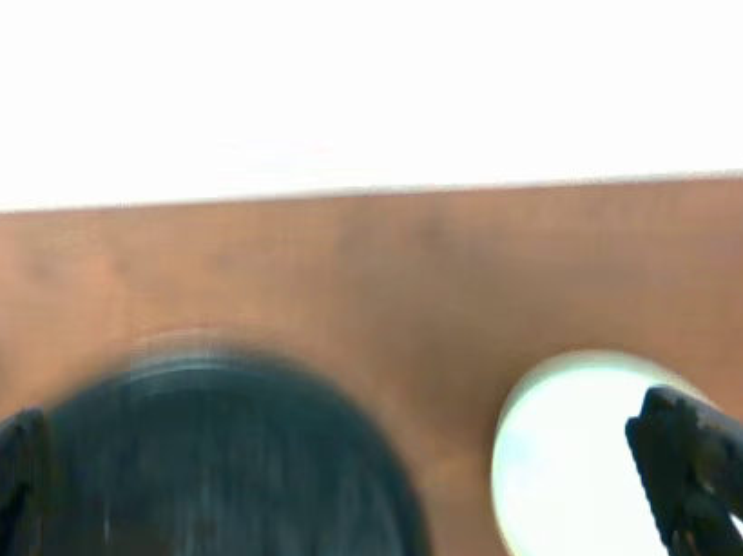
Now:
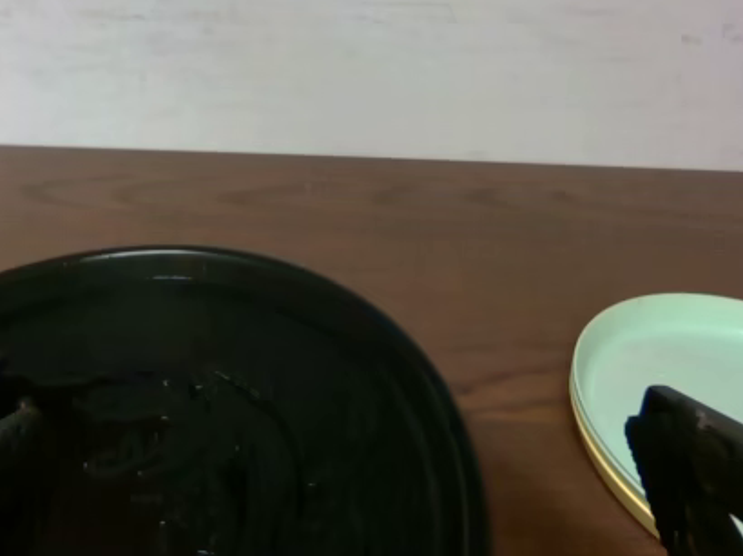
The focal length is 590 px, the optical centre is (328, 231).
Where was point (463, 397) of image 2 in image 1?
[415, 452]
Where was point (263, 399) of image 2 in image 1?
[274, 473]
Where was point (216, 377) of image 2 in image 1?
[237, 456]
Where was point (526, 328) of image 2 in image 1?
[463, 374]
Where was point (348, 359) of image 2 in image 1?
[331, 427]
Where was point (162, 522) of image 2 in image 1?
out of view
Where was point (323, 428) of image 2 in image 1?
[319, 495]
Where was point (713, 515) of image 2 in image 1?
on the gripper
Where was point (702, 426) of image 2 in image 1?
on the gripper
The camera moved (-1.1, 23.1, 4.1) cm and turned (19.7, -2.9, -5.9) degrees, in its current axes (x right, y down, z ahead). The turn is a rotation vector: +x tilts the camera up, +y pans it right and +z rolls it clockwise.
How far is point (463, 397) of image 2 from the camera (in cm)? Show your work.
In image 1: (415, 452)
Lens distortion: small
With the camera's turn undone = (415, 452) rotated by (-19.7, 2.9, 5.9) degrees = (429, 746)
Parallax in y = 746 - 397 = 349 px
Pixels from centre = 746 - 231 = 515 px
Depth = (focal length * move down - pixels from centre * move ahead) / parallax = (590 * 23.1 - 515 * 4.1) / 349 = (13629 - 2111.5) / 349 = 11517.5 / 349 = 33.0 cm
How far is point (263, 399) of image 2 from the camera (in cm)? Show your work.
In image 1: (274, 473)
Lens distortion: small
With the camera's turn undone = (274, 473) rotated by (-19.7, 2.9, 5.9) degrees = (252, 752)
Parallax in y = 752 - 399 = 353 px
Pixels from centre = 752 - 231 = 521 px
Depth = (focal length * move down - pixels from centre * move ahead) / parallax = (590 * 23.1 - 521 * 4.1) / 353 = (13629 - 2136.1) / 353 = 11492.9 / 353 = 32.6 cm
